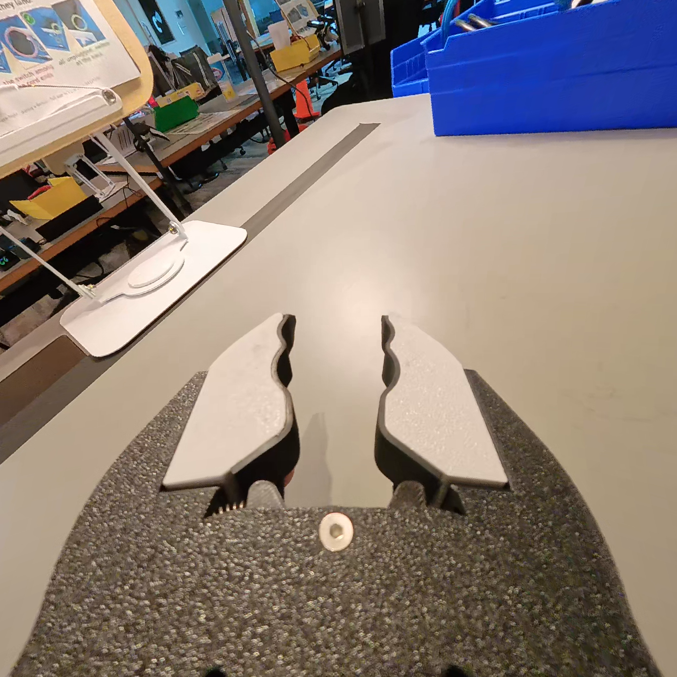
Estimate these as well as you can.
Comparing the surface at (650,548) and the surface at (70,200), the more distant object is the surface at (70,200).
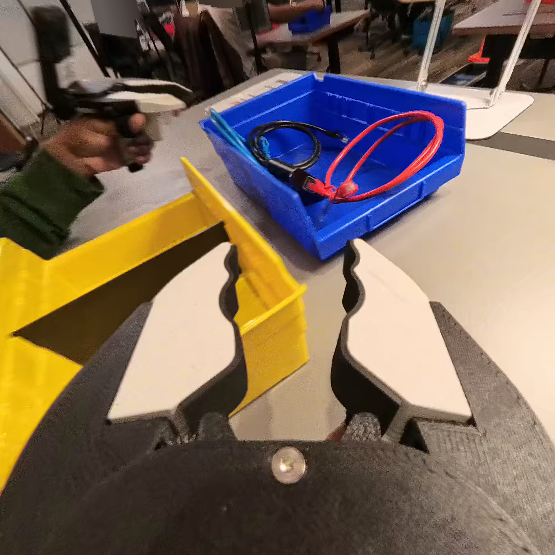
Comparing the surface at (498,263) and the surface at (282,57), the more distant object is the surface at (282,57).
